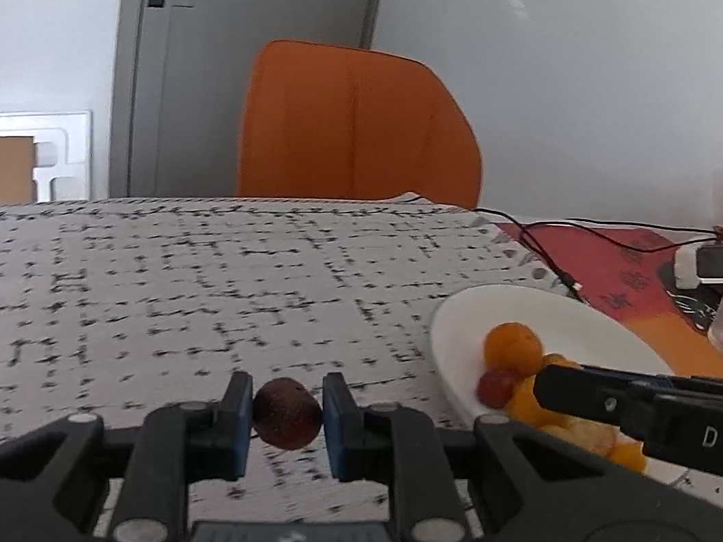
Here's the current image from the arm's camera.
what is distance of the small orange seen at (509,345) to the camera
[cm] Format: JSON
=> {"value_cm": 31}
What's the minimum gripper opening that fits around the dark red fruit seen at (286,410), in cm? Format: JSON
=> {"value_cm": 2}
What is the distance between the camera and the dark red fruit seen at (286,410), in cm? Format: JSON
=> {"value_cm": 14}
